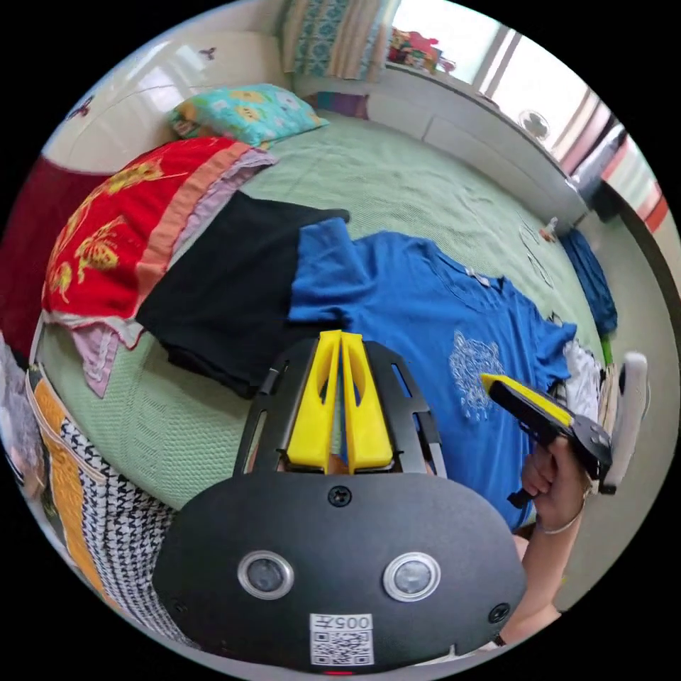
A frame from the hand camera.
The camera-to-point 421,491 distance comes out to 0.05 m.
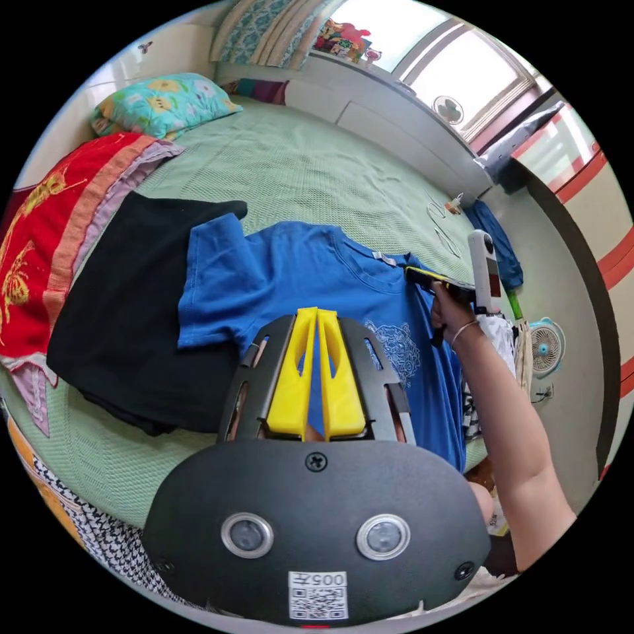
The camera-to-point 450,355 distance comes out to 0.41 m.
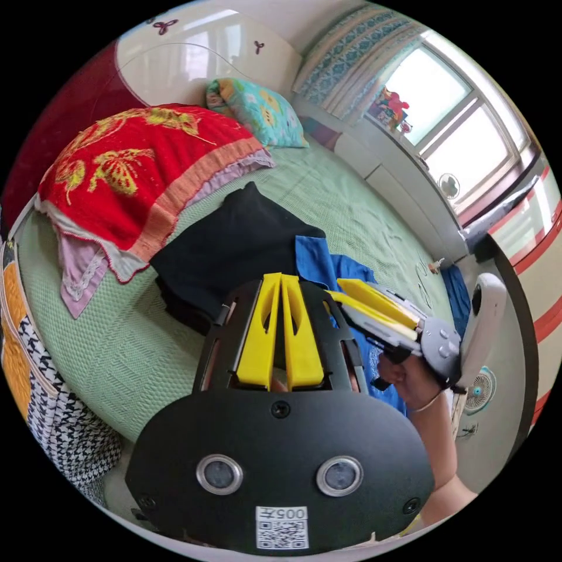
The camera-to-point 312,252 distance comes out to 0.37 m.
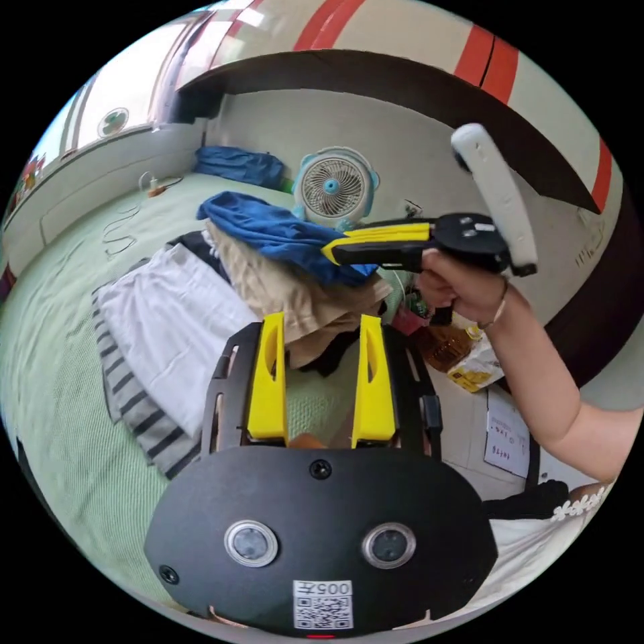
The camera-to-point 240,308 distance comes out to 0.33 m.
